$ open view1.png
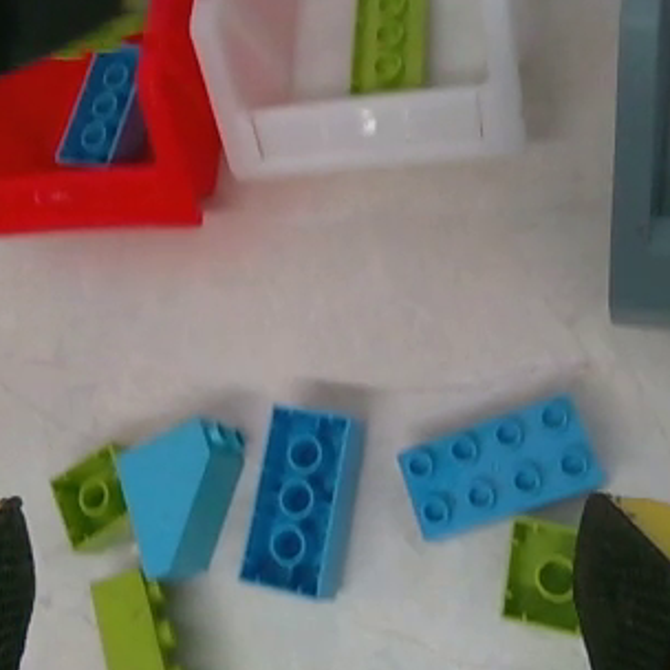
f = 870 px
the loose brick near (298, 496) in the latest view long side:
6.4cm.
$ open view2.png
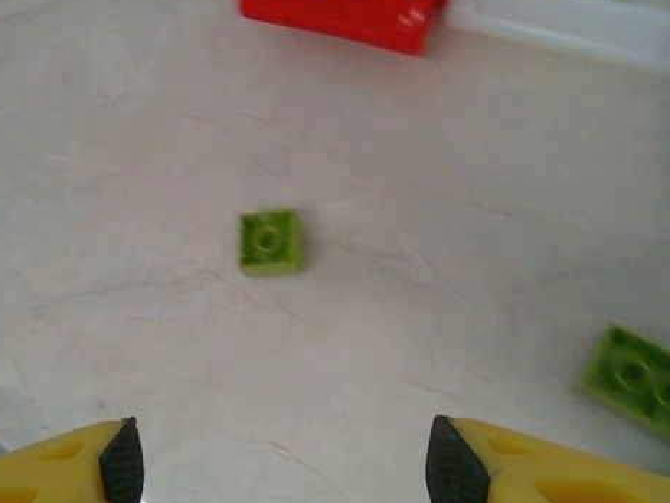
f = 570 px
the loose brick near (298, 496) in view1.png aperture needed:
3.5cm.
